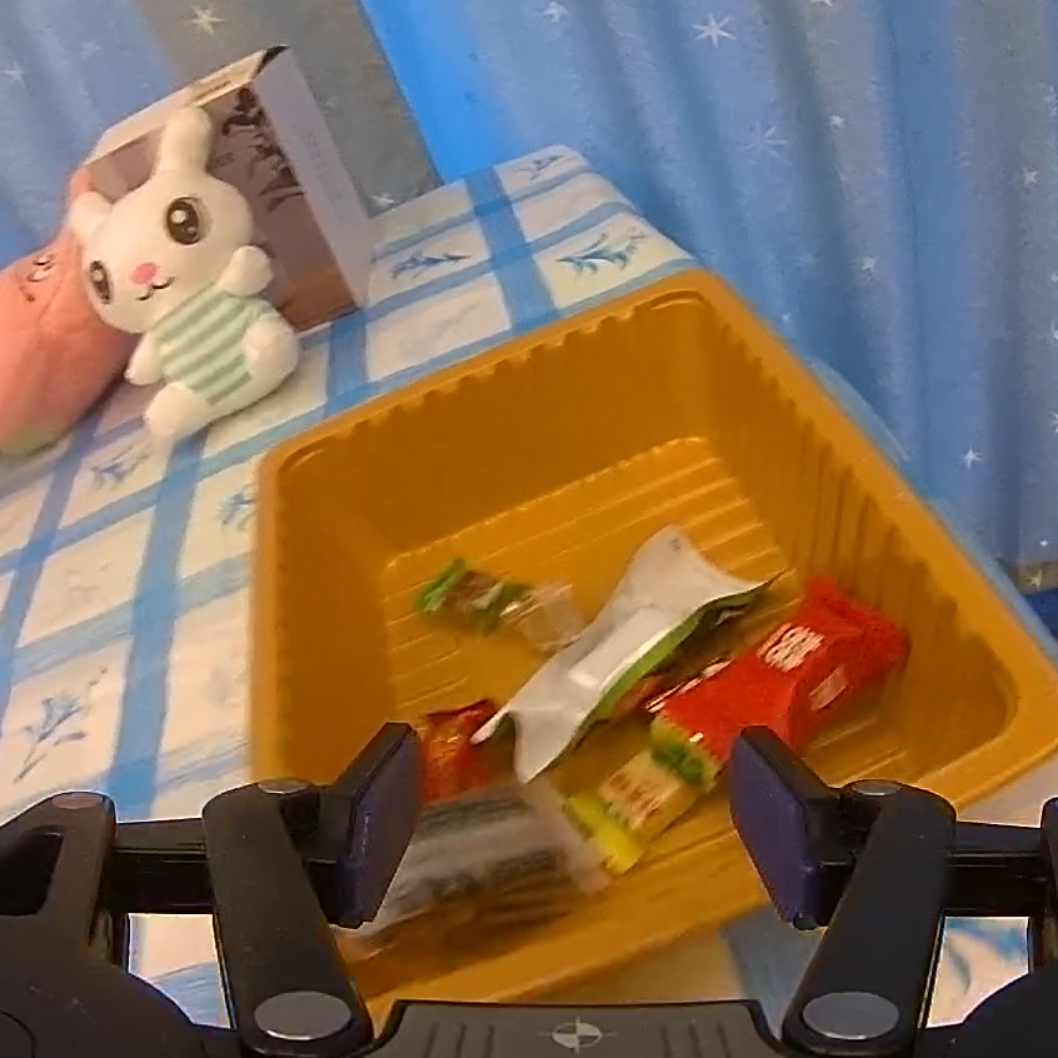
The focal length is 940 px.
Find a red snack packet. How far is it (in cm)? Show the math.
Position in the image: (831, 648)
Edge pixels: (701, 749), (871, 610)
Apparent size = √((871 - 701)² + (749 - 610)²) = 220 px
True size ≈ 6.4 cm
Depth = focal length × true size / apparent size = 940 × 6.4 / 220 = 27.3 cm
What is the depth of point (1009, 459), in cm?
99.4
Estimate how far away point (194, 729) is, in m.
0.376
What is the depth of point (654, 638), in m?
0.304
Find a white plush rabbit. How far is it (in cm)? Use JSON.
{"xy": [178, 275], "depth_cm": 50.6}
